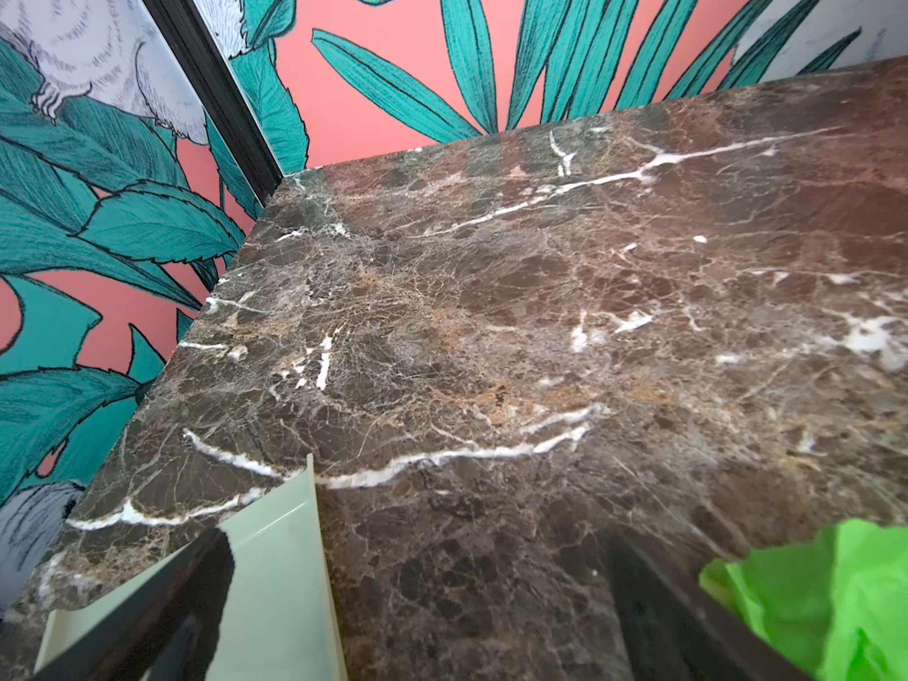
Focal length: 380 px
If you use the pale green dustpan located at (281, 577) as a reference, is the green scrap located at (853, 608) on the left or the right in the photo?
right

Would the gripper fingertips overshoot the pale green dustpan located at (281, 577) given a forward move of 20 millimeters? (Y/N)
N

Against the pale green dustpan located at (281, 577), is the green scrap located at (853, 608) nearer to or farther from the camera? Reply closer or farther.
closer

